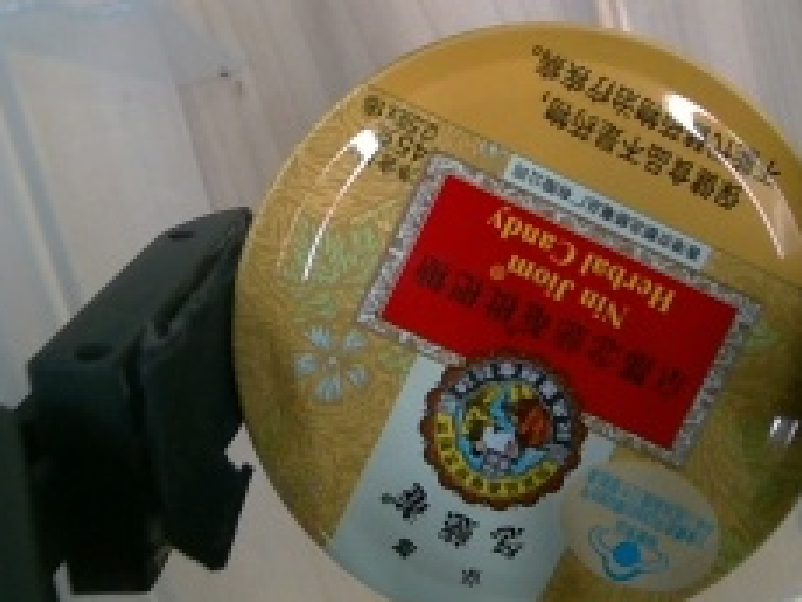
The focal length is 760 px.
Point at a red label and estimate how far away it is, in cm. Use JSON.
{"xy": [513, 285], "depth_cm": 8.0}
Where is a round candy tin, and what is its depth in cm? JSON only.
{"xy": [544, 337], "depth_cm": 8.1}
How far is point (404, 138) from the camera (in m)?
0.079
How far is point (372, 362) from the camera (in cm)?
8.1
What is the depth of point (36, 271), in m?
0.166
